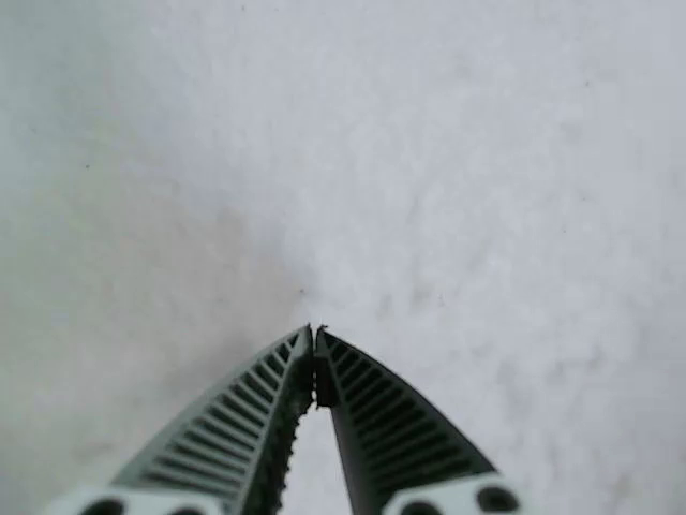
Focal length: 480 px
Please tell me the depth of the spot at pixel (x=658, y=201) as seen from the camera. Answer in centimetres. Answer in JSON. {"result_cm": 14.2}
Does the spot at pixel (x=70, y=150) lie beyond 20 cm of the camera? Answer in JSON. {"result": false}
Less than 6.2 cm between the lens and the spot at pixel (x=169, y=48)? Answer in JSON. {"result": false}
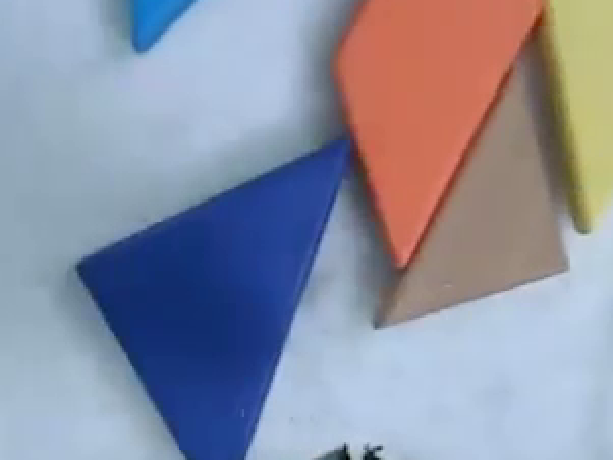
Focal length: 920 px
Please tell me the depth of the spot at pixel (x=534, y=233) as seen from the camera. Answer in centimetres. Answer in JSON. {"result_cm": 14.7}
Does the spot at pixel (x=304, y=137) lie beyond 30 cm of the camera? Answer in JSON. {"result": false}
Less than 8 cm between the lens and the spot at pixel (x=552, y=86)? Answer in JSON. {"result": false}
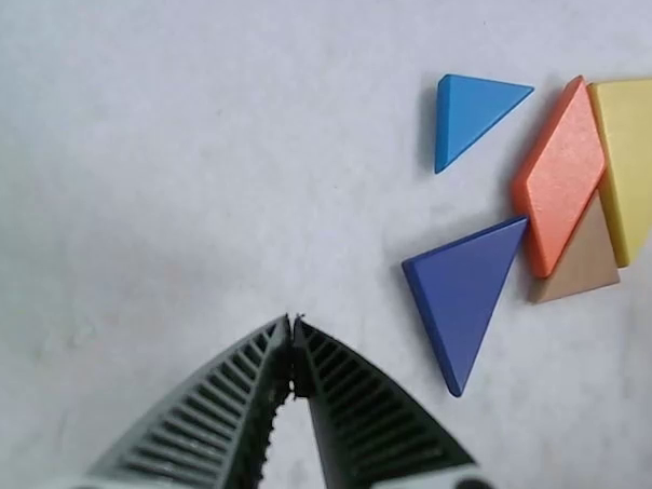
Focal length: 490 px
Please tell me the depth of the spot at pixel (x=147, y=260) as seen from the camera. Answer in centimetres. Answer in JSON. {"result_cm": 15.1}
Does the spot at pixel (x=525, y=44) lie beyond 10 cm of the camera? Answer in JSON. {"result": true}
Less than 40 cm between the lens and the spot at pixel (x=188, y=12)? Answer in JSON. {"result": true}
